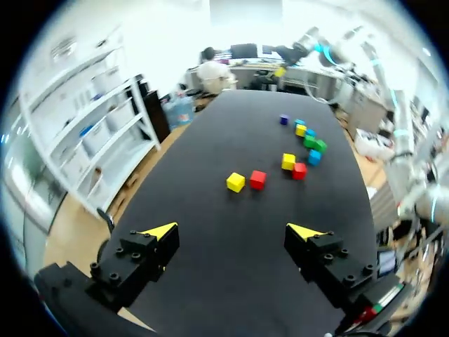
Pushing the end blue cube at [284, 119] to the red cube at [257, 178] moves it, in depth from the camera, closer
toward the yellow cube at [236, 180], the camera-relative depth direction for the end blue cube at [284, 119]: closer
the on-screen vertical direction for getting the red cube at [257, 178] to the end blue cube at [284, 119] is up
